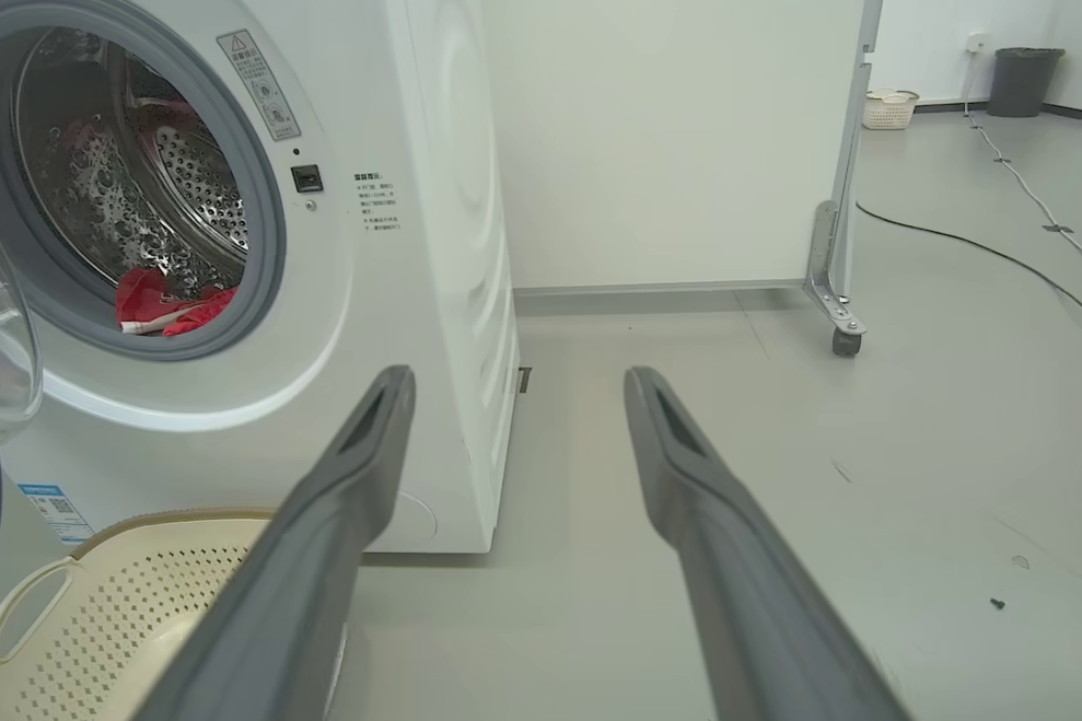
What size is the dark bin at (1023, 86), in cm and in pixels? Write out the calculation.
Actual size ≈ 26.1 cm
Opposite edges: (1019, 116), (1030, 48)
Apparent size = √((1030 - 1019)² + (116 - 48)²) = 69 px
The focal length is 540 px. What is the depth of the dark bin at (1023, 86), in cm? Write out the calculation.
Depth = focal length × actual size / apparent size = 540 × 26.1 / 69 = 204.3 cm
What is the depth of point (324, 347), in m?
0.515
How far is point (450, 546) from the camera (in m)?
0.641
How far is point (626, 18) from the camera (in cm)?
82.9
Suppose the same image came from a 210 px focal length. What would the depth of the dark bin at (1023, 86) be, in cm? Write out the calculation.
Depth = focal length × actual size / apparent size = 210 × 26.1 / 69 = 79.4 cm
